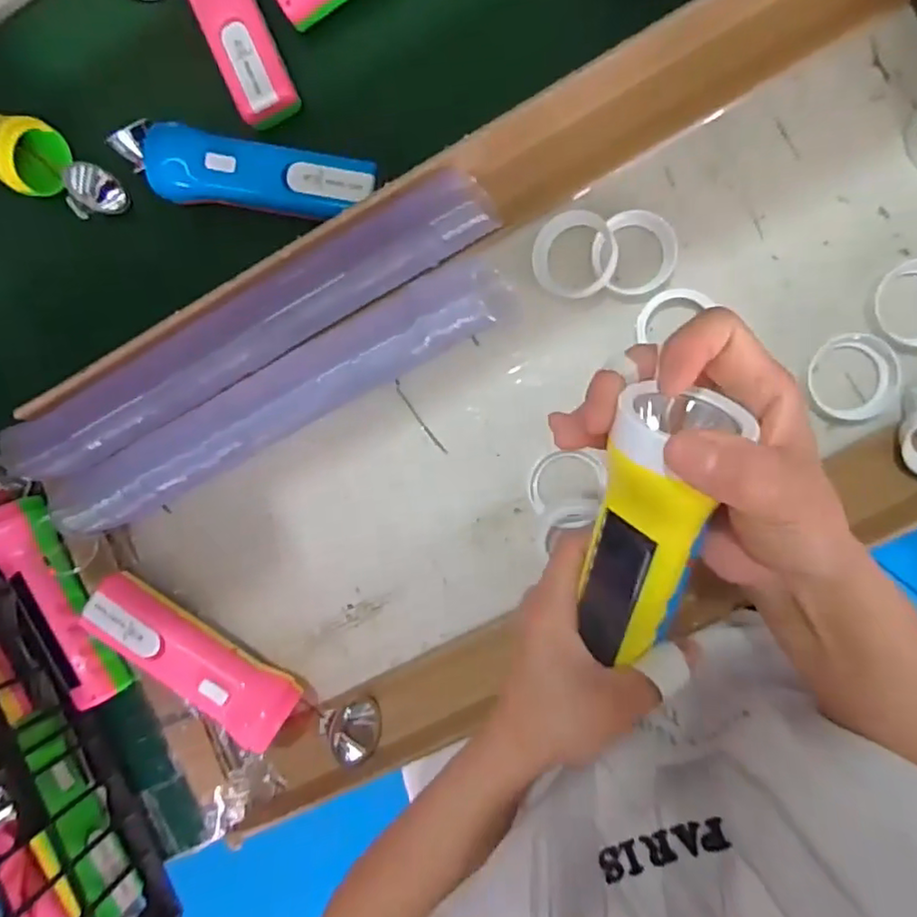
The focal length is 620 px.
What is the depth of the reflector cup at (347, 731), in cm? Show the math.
Opposite edges: (320, 732), (380, 707)
Physical size ≈ 4.5 cm
Size in pixels = √((380 − 320)² + (732 − 707)²) = 65 px
Distance from the camera = focal length × physical size / size in pixels = 620 × 4.5 / 65 = 42.9 cm
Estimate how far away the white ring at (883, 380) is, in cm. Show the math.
Opposite edges: (805, 379), (901, 379)
Physical size ≈ 6.1 cm
Size in pixels = 901 − 805 = 96 px
Distance from the camera = focal length × physical size / size in pixels = 620 × 6.1 / 96 = 39.4 cm
